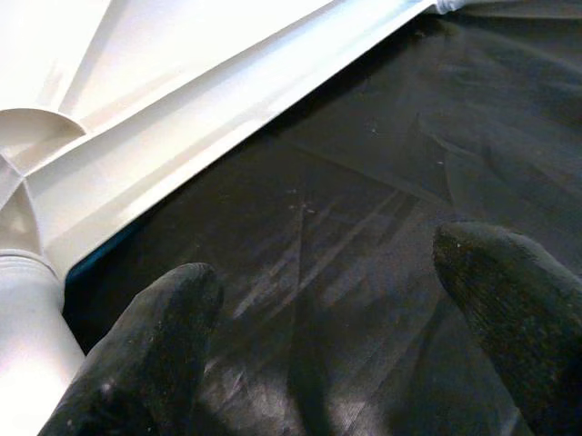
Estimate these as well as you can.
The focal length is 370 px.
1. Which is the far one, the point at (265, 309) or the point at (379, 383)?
The point at (265, 309)
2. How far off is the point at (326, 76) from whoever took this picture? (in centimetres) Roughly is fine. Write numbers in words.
Twenty-nine centimetres
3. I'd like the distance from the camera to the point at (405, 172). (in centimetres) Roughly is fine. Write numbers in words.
Twenty-five centimetres
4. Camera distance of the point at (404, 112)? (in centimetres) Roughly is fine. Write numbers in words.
Twenty-nine centimetres
